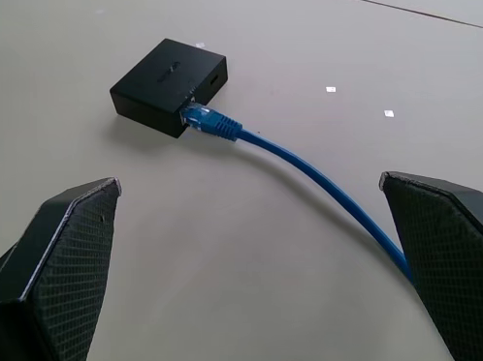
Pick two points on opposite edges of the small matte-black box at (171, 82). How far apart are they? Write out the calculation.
Real size ≈ 5.6 cm
Edge pixels: (137, 121), (200, 49)
Apparent size = √((200 - 137)² + (121 - 49)²) = 96 px
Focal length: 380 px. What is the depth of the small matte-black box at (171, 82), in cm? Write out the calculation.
Depth = focal length × real size / apparent size = 380 × 5.6 / 96 = 22.2 cm
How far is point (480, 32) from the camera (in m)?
0.229
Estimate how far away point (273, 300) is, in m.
0.141
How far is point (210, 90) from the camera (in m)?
0.213
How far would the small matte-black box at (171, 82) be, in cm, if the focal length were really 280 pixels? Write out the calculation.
Depth = focal length × real size / apparent size = 280 × 5.6 / 96 = 16.3 cm
